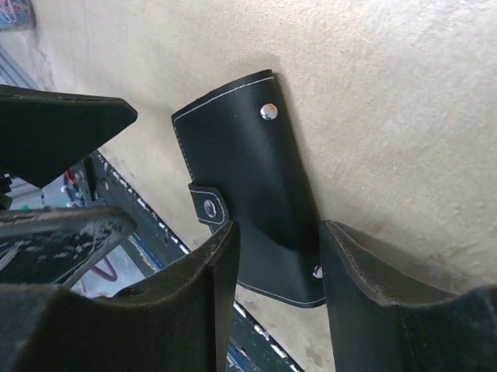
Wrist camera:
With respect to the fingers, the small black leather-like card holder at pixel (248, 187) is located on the left.
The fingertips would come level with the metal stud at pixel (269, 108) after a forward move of 2.8 cm.
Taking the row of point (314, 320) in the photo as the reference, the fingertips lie above it.
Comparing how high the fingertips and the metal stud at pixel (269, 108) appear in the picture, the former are lower.
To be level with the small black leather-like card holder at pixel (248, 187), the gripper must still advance 1.4 cm.
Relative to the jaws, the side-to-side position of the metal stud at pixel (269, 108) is 0.4 cm left.
